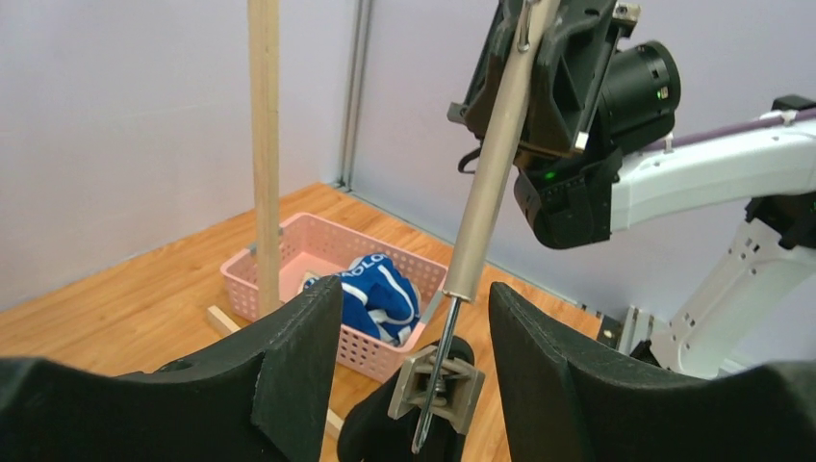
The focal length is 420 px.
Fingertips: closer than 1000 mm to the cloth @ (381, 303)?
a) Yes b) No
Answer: a
